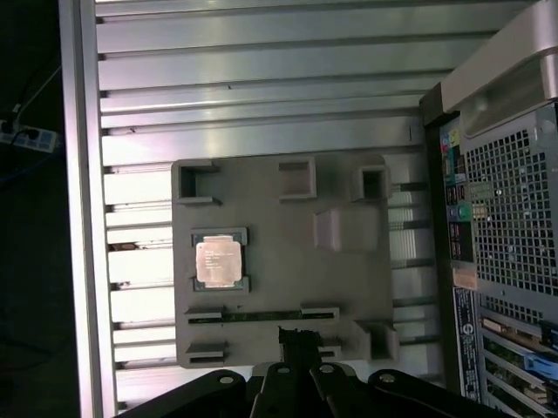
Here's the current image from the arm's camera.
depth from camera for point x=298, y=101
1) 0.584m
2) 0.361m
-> 2) 0.361m
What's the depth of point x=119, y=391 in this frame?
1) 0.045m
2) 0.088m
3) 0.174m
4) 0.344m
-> 4) 0.344m
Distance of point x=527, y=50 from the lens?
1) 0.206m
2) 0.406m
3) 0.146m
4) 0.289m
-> 1) 0.206m
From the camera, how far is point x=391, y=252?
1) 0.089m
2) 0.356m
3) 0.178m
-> 2) 0.356m
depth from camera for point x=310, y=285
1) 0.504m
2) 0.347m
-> 2) 0.347m
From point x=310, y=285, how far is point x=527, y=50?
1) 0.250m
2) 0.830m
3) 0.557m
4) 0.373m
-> 1) 0.250m
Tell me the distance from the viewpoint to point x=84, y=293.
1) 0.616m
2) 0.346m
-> 2) 0.346m
